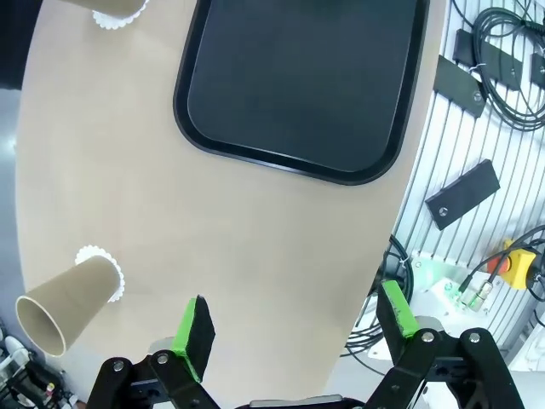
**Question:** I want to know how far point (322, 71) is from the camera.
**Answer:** Approximately 12.7 in

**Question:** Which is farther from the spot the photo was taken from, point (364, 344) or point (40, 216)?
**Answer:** Point (364, 344)

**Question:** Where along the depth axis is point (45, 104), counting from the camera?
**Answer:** Approximately 14.4 in

